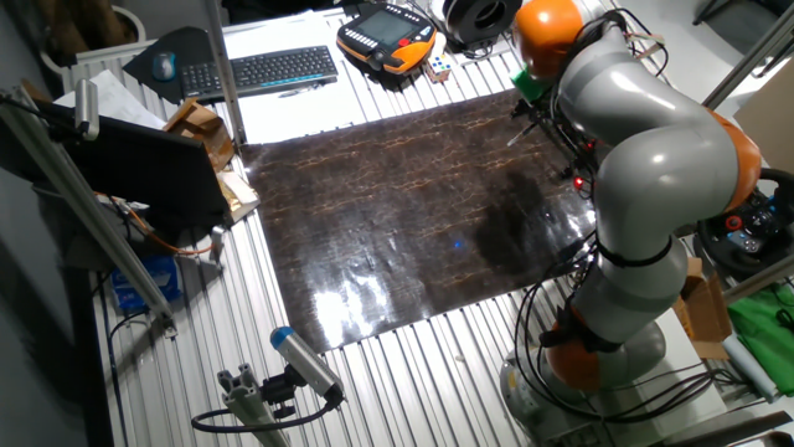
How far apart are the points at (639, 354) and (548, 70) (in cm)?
53.3
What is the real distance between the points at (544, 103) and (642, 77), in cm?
40.4
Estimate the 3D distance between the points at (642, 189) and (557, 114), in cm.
59.6
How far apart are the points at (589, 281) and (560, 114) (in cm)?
49.0
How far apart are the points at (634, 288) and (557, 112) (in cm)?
55.4
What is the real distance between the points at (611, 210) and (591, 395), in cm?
39.5
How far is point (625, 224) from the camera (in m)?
0.76
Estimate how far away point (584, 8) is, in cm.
99.1
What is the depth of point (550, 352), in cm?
98.8
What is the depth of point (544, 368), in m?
1.01
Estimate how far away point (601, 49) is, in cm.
88.3
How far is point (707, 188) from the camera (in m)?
0.72
